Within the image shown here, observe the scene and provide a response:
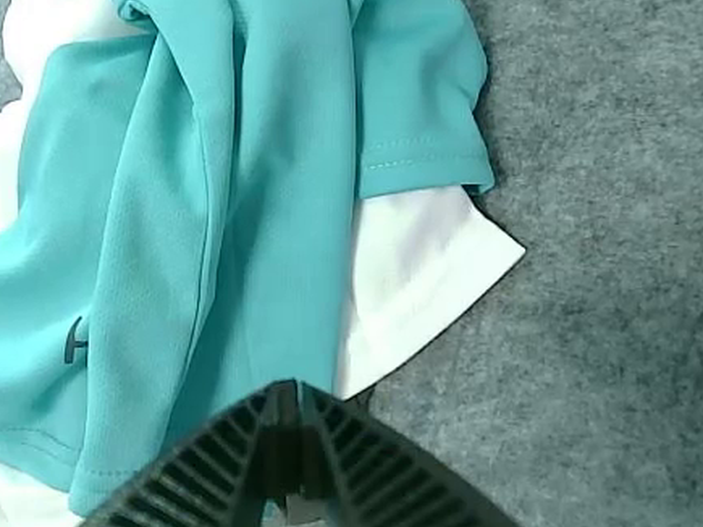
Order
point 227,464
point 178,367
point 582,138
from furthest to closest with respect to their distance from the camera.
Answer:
1. point 582,138
2. point 178,367
3. point 227,464

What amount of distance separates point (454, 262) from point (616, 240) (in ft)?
0.185

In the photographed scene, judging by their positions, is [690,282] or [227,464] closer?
[227,464]

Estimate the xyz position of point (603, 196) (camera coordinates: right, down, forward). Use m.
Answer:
(0.089, -0.024, 0.260)

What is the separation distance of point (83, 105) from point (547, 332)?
172mm

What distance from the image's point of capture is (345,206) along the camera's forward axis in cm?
24.2

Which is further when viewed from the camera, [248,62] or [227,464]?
[248,62]

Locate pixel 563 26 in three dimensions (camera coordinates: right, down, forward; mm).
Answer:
(80, -89, 279)

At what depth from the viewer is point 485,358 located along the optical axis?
0.841ft

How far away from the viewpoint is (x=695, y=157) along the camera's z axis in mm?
256

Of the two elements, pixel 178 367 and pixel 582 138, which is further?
pixel 582 138

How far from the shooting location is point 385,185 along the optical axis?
0.804 ft

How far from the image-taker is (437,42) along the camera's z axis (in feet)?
0.849

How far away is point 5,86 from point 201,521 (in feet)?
0.986

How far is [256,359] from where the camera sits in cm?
24.4

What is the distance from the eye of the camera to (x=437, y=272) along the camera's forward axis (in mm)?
256

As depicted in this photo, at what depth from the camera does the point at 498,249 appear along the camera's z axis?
25.9 centimetres

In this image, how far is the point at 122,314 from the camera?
0.715 feet

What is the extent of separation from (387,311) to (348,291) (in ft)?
0.051

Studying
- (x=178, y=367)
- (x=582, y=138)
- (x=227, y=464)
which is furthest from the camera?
(x=582, y=138)

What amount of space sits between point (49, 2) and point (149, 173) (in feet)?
0.329

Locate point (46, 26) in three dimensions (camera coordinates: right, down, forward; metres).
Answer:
(-0.110, -0.085, 0.264)

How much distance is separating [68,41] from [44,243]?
0.227 feet
